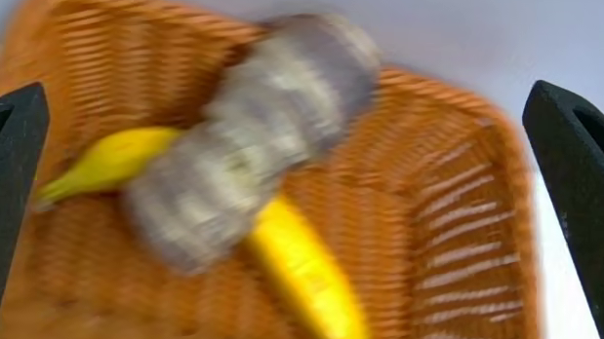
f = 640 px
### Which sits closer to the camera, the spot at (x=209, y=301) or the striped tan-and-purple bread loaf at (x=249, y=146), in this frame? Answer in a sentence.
Of the two, the spot at (x=209, y=301) and the striped tan-and-purple bread loaf at (x=249, y=146), the one nearest the camera is the striped tan-and-purple bread loaf at (x=249, y=146).

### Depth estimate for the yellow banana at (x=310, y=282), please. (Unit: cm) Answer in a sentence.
Looking through the camera, the yellow banana at (x=310, y=282) is about 34.1 centimeters away.

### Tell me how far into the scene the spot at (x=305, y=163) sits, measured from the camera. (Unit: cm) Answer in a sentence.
The depth of the spot at (x=305, y=163) is 32.4 centimeters.

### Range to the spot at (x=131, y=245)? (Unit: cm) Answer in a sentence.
Relative to the camera, the spot at (x=131, y=245) sits at a depth of 35.1 centimeters.

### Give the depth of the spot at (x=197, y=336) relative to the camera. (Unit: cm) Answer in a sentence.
The spot at (x=197, y=336) has a depth from the camera of 34.2 centimeters.

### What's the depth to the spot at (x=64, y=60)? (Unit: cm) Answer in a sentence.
From where the picture was taken, the spot at (x=64, y=60) is about 33.1 centimeters away.

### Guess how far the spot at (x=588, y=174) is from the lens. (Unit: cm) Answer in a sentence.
The distance between the lens and the spot at (x=588, y=174) is 10.4 centimeters.

